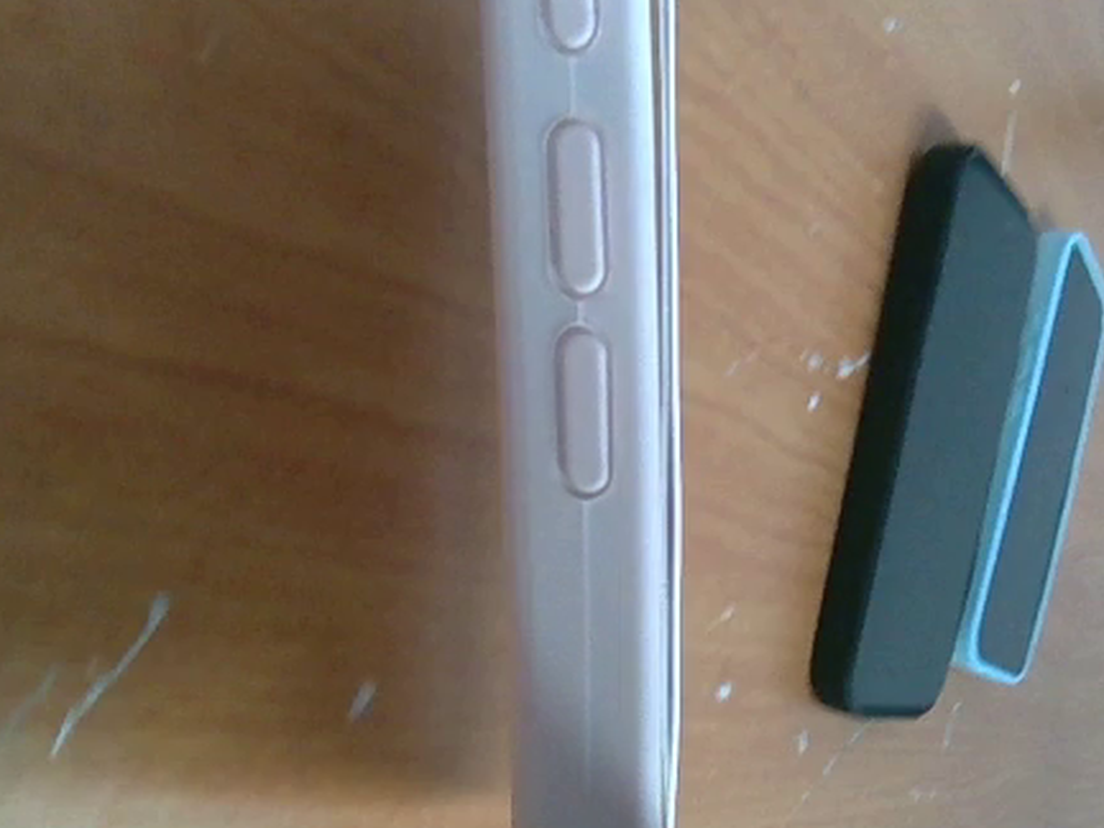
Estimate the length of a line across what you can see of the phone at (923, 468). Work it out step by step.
Real size ≈ 14.9 cm
Edge pixels: (873, 717), (986, 158)
Size in the image = √((986 - 873)² + (717 - 158)²) = 570 px
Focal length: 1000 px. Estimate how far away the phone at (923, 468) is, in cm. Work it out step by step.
Distance from the camera = focal length · real size / size in the image = 1000 · 14.9 / 570 = 26.1 cm
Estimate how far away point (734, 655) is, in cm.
22.6
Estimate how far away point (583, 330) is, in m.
0.07
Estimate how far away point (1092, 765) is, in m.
0.57
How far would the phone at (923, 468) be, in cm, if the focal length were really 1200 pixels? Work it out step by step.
Distance from the camera = focal length · real size / size in the image = 1200 · 14.9 / 570 = 31.4 cm
